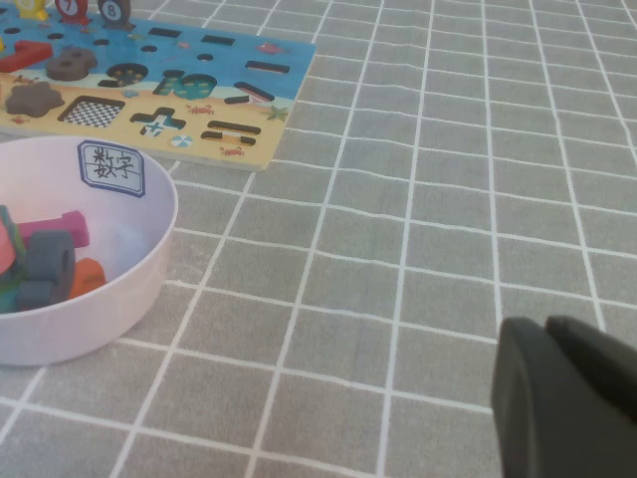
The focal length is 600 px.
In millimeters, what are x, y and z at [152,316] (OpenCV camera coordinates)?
(-75, 33, 285)

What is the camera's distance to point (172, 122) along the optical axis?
40.0 cm

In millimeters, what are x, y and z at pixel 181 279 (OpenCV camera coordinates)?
(-65, 17, 304)

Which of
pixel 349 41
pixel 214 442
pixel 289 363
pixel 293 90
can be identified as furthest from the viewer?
pixel 349 41

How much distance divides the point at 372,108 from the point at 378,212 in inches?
4.72

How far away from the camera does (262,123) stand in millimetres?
407

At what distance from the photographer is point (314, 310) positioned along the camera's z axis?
29.3 centimetres

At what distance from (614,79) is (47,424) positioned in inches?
19.08

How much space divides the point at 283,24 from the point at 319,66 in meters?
0.08

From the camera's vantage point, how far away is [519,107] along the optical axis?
452mm

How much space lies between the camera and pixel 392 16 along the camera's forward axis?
56.7 cm

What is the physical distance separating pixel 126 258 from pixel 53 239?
0.159ft

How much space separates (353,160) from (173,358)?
0.18 meters

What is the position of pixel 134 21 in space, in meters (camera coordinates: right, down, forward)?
(-0.149, -0.191, 0.515)

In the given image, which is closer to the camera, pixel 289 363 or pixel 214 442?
pixel 214 442

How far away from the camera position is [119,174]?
1.008ft

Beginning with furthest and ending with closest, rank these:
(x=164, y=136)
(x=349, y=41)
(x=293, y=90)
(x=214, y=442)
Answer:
(x=349, y=41) → (x=293, y=90) → (x=164, y=136) → (x=214, y=442)

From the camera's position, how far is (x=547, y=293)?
1.018 ft

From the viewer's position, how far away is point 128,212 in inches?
12.33

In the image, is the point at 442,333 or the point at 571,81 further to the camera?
the point at 571,81

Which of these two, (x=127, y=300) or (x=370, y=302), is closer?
(x=127, y=300)

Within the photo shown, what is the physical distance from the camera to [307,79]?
0.47 metres

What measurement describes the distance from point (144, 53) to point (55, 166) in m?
0.20
